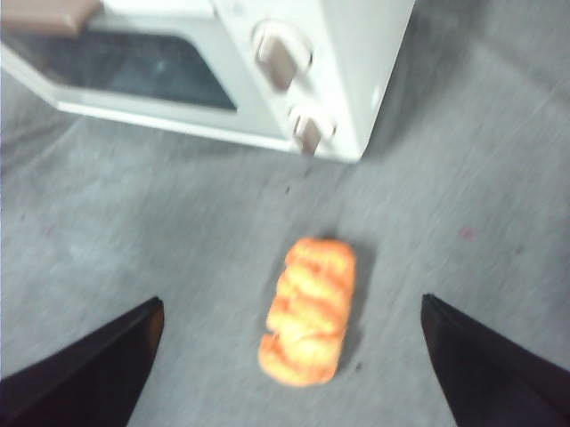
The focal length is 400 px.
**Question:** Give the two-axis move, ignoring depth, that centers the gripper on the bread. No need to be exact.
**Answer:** 0 inches to the right, 4 inches down.

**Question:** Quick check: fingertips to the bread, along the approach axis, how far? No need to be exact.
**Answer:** 6 inches.

